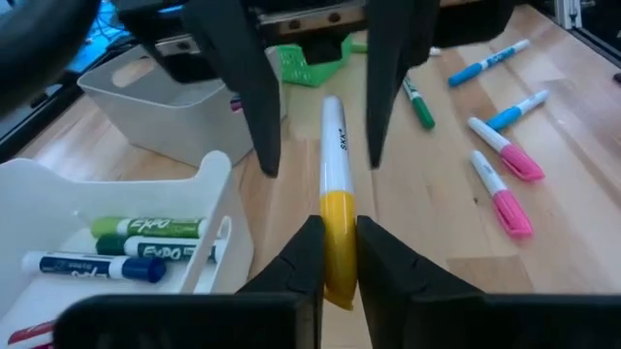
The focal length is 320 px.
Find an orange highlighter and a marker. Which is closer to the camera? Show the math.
Orange highlighter: pixel (335, 185), depth ≈ 10.9 cm
Marker: pixel (514, 221), depth ≈ 21.3 cm
Comparison: 10.9 < 21.3
Closer: orange highlighter
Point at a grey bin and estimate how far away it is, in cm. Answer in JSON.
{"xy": [176, 119], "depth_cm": 26.3}
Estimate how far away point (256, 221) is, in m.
0.260
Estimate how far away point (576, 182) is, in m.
0.237
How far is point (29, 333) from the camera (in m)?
0.195
